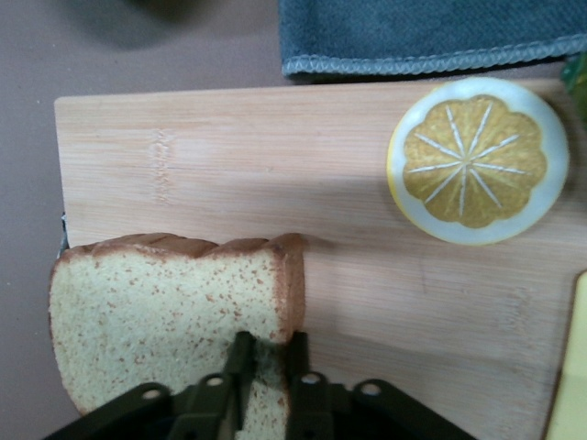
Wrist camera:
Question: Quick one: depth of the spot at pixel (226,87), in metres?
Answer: Close to 0.167m.

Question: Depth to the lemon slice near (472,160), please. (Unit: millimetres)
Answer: 125mm, roughly.

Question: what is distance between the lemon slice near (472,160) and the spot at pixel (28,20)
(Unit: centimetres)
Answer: That's roughly 24.3cm.

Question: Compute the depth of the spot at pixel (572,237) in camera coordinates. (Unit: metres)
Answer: 0.122m, roughly.

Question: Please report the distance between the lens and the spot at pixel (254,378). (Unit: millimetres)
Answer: Depth: 153mm.

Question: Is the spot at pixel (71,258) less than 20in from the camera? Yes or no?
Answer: Yes

